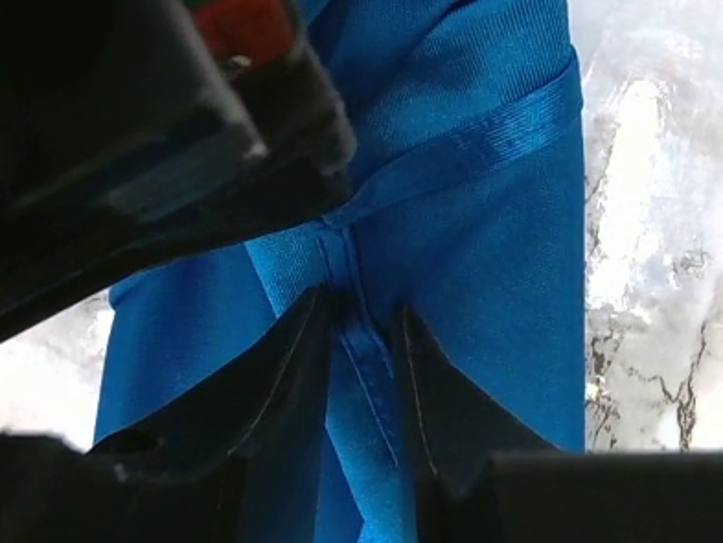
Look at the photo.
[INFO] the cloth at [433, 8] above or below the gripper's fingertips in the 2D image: Above
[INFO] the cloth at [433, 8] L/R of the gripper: Right
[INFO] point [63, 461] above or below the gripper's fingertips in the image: Below
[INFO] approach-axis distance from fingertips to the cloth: 32 millimetres
